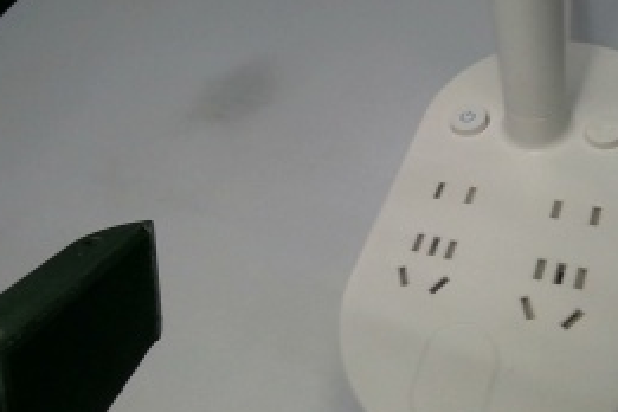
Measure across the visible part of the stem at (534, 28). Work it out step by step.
True size: about 2.4 cm
Edges: (496, 31), (570, 27)
Apparent size = sqrt((570 - 496)^2 + (31 - 27)^2) = 74 px
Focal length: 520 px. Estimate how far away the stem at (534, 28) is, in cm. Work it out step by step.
Depth = focal length * true size / apparent size = 520 * 2.4 / 74 = 16.9 cm
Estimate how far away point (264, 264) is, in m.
0.247
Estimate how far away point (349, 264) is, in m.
0.230
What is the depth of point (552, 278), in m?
0.164
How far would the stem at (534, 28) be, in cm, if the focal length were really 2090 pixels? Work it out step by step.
Depth = focal length * true size / apparent size = 2090 * 2.4 / 74 = 67.8 cm
